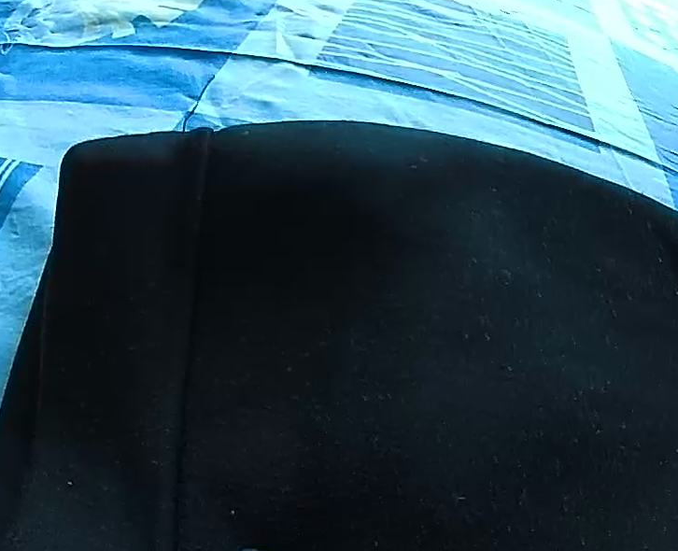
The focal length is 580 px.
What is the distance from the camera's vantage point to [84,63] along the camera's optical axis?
0.248 meters

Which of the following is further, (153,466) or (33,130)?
(33,130)

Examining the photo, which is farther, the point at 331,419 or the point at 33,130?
the point at 33,130

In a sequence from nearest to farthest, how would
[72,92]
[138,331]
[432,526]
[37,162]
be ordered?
1. [432,526]
2. [138,331]
3. [37,162]
4. [72,92]

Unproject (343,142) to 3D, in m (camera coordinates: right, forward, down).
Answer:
(0.000, 0.154, -0.036)

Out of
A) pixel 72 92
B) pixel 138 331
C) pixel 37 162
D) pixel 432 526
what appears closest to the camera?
pixel 432 526

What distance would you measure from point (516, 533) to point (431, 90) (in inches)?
8.26

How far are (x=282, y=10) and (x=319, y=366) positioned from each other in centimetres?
24.5

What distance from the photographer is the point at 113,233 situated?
14.0 centimetres

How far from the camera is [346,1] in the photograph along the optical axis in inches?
12.77

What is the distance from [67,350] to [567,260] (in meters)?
0.134

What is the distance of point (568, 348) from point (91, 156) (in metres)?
0.137

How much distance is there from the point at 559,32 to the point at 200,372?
353 millimetres

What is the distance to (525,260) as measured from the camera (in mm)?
149

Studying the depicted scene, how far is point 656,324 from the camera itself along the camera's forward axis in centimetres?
15.0

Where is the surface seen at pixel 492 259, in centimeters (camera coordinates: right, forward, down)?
(3.9, 14.5, -0.5)

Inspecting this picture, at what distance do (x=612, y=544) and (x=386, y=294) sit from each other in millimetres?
80

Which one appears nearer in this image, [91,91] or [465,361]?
[465,361]

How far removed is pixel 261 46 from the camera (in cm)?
27.0

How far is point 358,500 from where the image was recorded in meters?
0.114

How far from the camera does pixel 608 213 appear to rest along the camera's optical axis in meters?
0.163

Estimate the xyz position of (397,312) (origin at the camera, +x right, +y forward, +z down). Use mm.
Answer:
(14, 136, 9)

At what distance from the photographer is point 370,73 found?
0.263 metres
